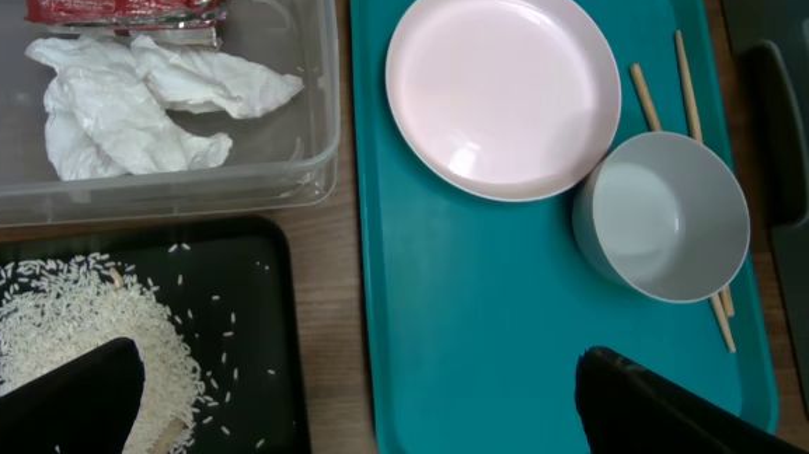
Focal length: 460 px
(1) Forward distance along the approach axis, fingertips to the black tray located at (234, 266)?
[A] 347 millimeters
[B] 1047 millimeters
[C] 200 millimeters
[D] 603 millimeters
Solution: C
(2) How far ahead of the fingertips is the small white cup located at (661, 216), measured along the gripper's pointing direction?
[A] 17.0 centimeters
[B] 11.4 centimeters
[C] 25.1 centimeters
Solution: C
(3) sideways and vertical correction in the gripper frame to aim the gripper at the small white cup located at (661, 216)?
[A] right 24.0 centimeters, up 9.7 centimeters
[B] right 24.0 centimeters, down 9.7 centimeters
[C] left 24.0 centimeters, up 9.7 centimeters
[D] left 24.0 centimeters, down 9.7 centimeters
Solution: B
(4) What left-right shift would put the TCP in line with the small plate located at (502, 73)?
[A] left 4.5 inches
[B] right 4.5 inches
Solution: B
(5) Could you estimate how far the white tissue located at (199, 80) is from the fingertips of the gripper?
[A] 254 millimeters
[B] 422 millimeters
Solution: A
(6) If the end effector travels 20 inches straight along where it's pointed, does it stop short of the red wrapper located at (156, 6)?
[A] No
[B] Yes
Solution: A
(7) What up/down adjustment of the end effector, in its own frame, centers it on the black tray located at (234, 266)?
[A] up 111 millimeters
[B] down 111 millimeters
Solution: B
